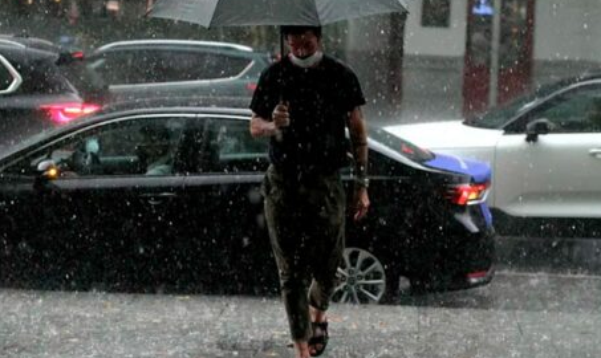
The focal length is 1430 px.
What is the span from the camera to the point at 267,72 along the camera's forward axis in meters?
6.94

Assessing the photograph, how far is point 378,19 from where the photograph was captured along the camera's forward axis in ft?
99.5

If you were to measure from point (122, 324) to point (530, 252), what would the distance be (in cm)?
522

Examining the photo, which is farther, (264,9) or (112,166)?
(112,166)

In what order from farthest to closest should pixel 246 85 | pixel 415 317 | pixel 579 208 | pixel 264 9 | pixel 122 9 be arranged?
pixel 122 9, pixel 246 85, pixel 579 208, pixel 415 317, pixel 264 9

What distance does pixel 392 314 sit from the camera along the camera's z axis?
9.00 meters

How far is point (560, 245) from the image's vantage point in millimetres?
12988

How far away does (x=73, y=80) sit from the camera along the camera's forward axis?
1282 cm

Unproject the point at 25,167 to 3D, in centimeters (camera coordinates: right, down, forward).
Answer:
(-193, -8, 997)

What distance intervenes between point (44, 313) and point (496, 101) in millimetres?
20040

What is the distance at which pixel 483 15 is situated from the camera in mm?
28705

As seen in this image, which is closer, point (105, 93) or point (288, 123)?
point (288, 123)

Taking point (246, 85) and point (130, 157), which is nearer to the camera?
point (130, 157)

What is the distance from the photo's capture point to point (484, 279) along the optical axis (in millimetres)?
9820

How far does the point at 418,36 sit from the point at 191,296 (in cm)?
1950

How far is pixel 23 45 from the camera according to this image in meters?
12.9

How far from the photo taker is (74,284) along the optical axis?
10.4 metres

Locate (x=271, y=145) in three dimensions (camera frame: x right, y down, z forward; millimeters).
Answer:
(-144, -167, 7047)

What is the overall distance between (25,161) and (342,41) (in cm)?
2035

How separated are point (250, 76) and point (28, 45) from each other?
470 cm

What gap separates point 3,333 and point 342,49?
2209 centimetres

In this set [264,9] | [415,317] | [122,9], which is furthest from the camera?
[122,9]

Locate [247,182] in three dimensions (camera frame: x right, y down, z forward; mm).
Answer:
(-360, 22, 9673)
